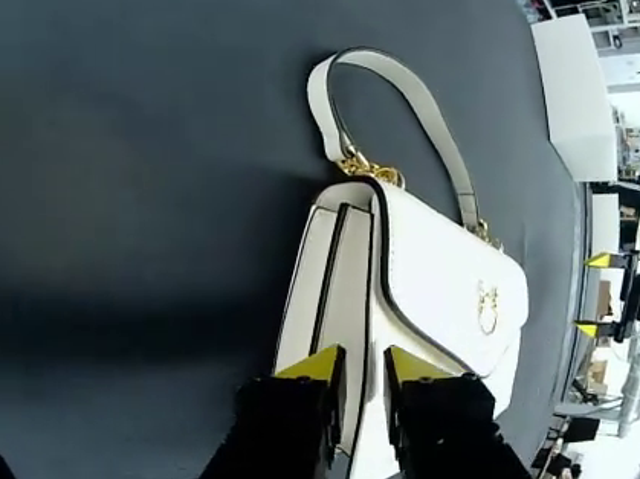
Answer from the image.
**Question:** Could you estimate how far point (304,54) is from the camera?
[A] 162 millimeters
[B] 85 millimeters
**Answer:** [A]

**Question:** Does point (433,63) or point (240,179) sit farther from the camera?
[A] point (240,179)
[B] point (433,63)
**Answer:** [B]

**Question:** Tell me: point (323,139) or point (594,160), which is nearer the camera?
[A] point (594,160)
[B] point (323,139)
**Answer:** [B]

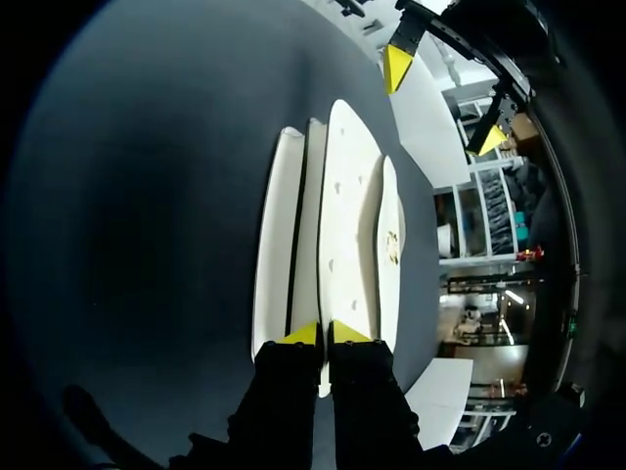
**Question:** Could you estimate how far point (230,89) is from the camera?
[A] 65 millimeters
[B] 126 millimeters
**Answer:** [B]

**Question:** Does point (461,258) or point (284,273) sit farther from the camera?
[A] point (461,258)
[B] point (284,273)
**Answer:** [A]

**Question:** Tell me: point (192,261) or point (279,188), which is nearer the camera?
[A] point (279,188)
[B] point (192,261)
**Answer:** [B]

